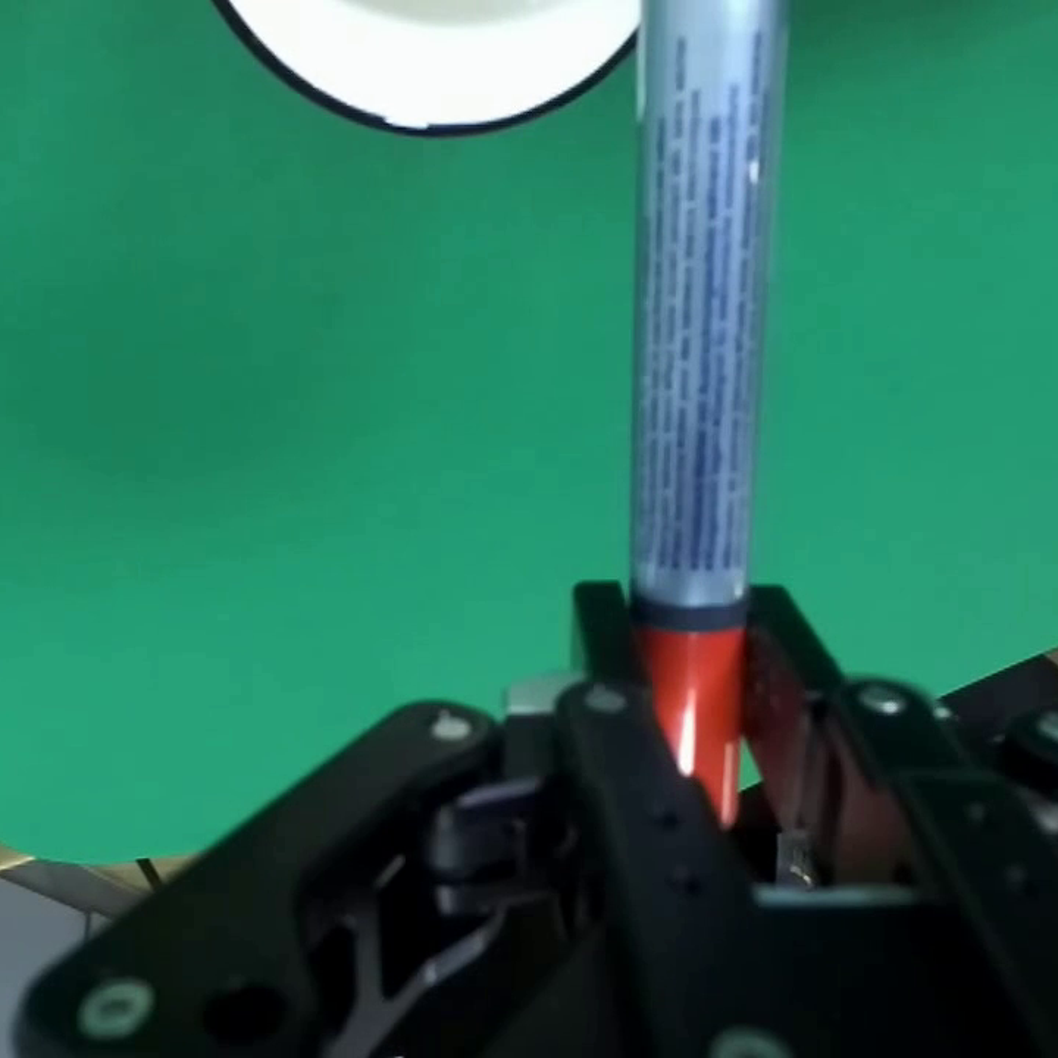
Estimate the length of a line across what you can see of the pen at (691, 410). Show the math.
Actual span ≈ 1.7 cm
Edge pixels: (635, 409), (755, 413)
Span in the image = √((755 − 635)² + (413 − 409)²) = 120 px
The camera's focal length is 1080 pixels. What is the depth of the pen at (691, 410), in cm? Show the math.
Distance from the camera = focal length × actual span / span in the image = 1080 × 1.7 / 120 = 15.3 cm
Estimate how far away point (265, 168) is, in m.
0.321
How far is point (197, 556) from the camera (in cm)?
45.0
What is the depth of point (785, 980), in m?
0.076
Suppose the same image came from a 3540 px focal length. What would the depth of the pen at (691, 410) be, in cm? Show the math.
Distance from the camera = focal length × actual span / span in the image = 3540 × 1.7 / 120 = 50.1 cm
